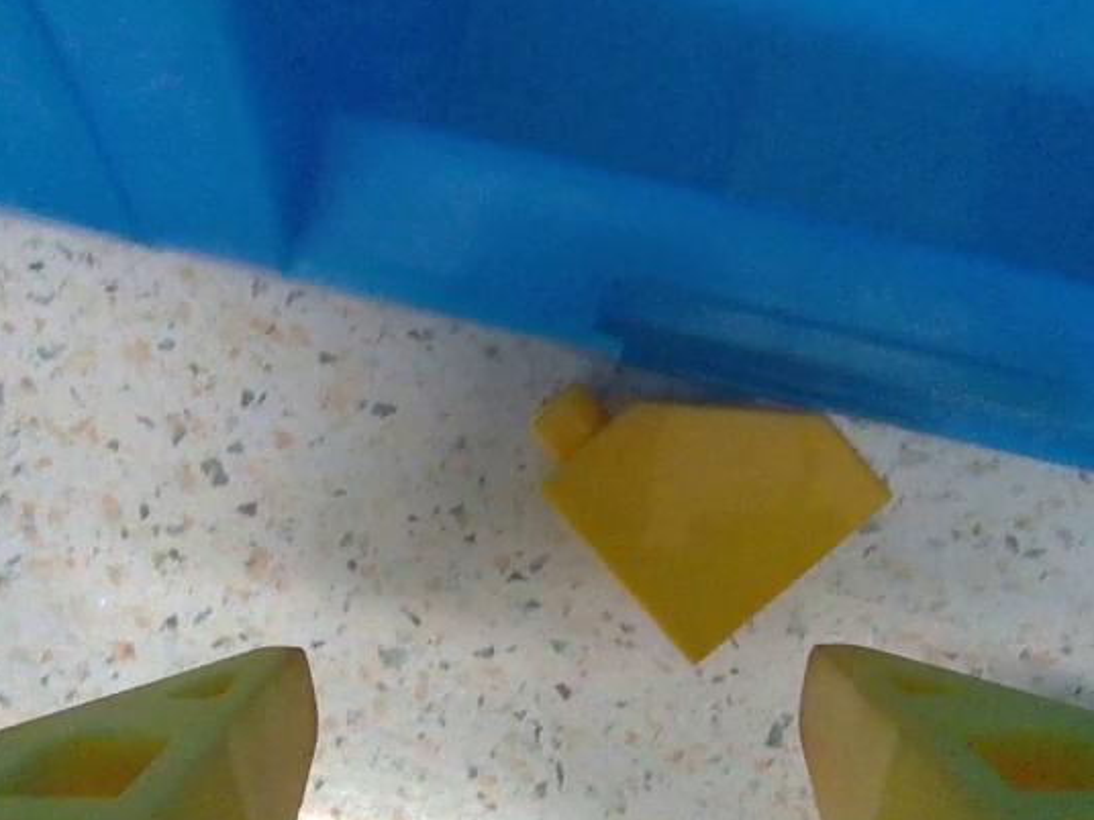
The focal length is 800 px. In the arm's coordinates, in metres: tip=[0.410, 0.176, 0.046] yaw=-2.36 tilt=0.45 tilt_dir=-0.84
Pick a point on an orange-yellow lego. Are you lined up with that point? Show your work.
Orange-yellow lego: pixel (707, 517)
Spot straight below the gripper: (551, 611)
Gap right in the picture ≈ 0.018 m
Gap up in the picture ≈ 0.019 m
Picture right, in the arm's axes = (cos(yaw), sin(yaw)) = (cos(-2.36), sin(-2.36)) = (-0.710, -0.704)
Picture up, in the arm's axes = (-sin(yaw), cos(yaw)) = (0.704, -0.710)
Move = gap right × picture right + gap up × picture up = 0.018 × (-0.710, -0.704) + 0.019 × (0.704, -0.710) = (0.001, -0.026) m
Target = tip + move = (0.410, 0.176) + (0.001, -0.026) = (0.411, 0.150) m
Distance to move = √(0.001² + (-0.026)²) = 0.026 m
Lined up (within 0.02 m)? 0.026 ≥ 0.02, so no
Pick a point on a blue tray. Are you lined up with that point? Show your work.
Blue tray: pixel (809, 119)
Spot straight below the gripper: (551, 611)
Gap right in the picture ≈ 0.039 m
Gap up in the picture ≈ 0.074 m
Picture right, in the arm's axes = (cos(yaw), sin(yaw)) = (cos(-2.36), sin(-2.36)) = (-0.710, -0.704)
Picture up, in the arm's axes = (-sin(yaw), cos(yaw)) = (0.704, -0.710)
Move = gap right × picture right + gap up × picture up = 0.039 × (-0.710, -0.704) + 0.074 × (0.704, -0.710) = (0.024, -0.080) m
Target = tip + move = (0.410, 0.176) + (0.024, -0.080) = (0.434, 0.096) m
Distance to move = √(0.024² + (-0.080)²) = 0.084 m
Lined up (within 0.02 m)? 0.084 ≥ 0.02, so no
